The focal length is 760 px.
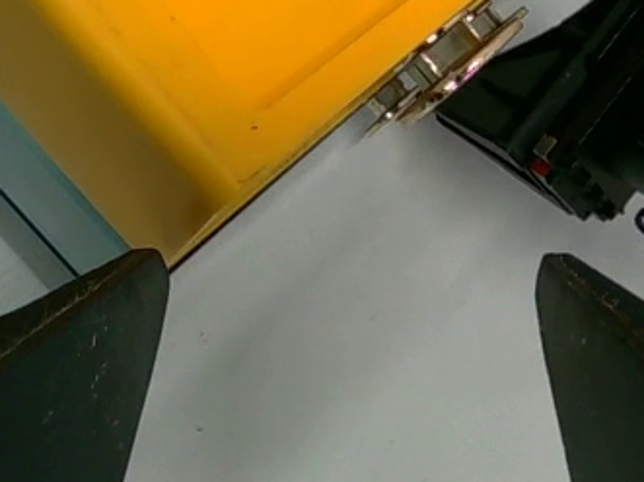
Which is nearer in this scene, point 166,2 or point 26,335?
point 26,335

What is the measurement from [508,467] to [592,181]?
16.3 cm

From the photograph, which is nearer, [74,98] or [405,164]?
[74,98]

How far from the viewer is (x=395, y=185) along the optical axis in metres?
0.40

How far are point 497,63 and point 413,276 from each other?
0.393 ft

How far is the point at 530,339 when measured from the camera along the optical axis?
0.41 m

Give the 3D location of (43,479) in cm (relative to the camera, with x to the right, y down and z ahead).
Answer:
(-3.5, 3.0, 10.2)

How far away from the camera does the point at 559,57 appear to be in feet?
1.03

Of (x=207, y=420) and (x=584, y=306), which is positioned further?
(x=207, y=420)

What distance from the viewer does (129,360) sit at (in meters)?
0.13

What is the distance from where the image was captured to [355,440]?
368mm

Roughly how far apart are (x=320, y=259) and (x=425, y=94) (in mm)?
207

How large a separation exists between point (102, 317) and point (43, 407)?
0.02 metres

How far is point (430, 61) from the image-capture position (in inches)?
7.05

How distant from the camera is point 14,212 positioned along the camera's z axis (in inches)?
13.02

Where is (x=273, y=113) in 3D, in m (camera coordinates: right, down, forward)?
(-0.008, -0.022, 0.132)

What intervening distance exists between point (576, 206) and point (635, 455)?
0.814ft

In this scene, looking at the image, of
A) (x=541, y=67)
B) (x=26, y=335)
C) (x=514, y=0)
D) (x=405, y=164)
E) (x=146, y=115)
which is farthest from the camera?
(x=514, y=0)

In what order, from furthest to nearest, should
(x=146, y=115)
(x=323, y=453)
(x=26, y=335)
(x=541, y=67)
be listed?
(x=323, y=453) > (x=541, y=67) > (x=146, y=115) > (x=26, y=335)

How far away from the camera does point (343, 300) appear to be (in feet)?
1.24

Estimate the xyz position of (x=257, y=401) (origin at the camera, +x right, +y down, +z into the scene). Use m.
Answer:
(-0.028, 0.072, 0.355)

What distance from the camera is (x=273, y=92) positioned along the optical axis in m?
0.13

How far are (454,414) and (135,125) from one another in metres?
0.30
